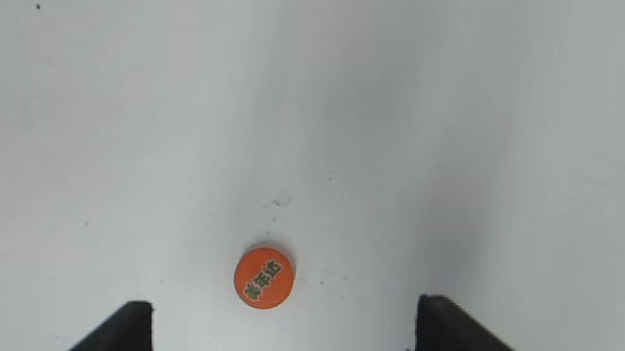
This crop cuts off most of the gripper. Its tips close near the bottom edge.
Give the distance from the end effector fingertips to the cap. approximately 11.8 cm
